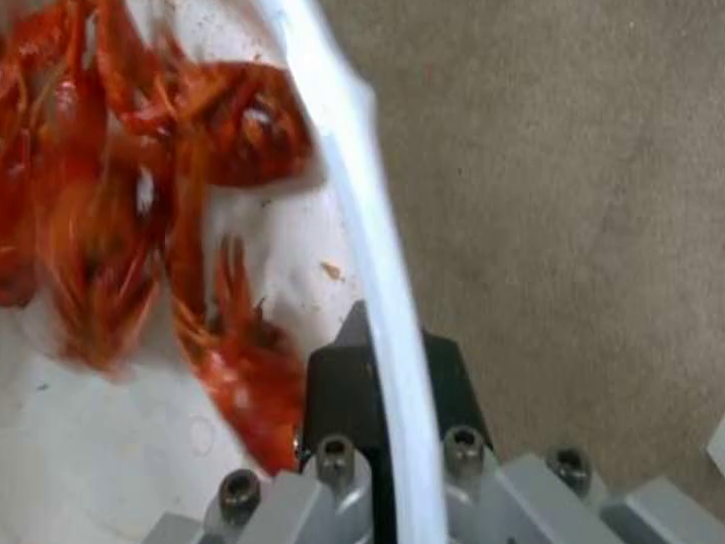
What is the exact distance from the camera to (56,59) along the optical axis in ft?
0.502

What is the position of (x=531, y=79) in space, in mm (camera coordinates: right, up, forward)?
(224, 192, 680)

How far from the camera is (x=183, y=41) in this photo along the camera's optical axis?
0.161m

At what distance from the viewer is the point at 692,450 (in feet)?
2.126

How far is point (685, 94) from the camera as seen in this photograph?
641 mm

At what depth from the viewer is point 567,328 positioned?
69.0 centimetres

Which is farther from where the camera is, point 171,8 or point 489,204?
point 489,204

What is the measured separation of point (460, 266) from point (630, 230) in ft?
0.717

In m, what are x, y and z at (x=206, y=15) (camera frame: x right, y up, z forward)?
(-0.050, 0.061, 0.157)

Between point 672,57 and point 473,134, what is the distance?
24.6cm

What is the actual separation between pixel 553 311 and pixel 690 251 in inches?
6.61

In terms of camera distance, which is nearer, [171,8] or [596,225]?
[171,8]

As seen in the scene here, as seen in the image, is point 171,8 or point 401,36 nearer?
point 171,8

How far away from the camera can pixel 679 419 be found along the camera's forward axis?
652mm

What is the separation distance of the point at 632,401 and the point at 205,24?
2.224 feet

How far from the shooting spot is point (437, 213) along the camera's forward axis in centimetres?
72.6

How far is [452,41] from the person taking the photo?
2.272 ft

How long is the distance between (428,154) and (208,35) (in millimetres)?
580

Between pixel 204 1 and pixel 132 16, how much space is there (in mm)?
25

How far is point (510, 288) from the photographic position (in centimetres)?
71.4

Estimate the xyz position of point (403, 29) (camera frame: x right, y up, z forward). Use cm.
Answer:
(5.6, 25.2, 70.1)
